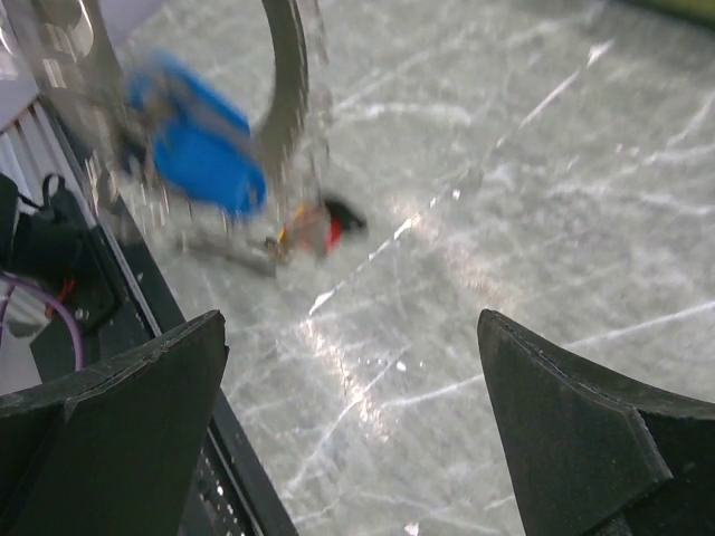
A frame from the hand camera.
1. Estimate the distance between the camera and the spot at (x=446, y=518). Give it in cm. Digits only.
28.4
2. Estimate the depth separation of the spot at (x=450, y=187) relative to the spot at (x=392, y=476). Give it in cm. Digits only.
5.4
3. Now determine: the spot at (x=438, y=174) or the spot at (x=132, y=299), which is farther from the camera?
spot at (x=132, y=299)
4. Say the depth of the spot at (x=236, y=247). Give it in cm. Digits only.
41.4
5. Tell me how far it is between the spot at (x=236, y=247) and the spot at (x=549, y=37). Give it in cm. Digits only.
33.2
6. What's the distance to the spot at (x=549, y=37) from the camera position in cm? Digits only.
37.0
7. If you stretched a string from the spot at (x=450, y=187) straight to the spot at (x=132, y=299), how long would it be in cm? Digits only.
33.1
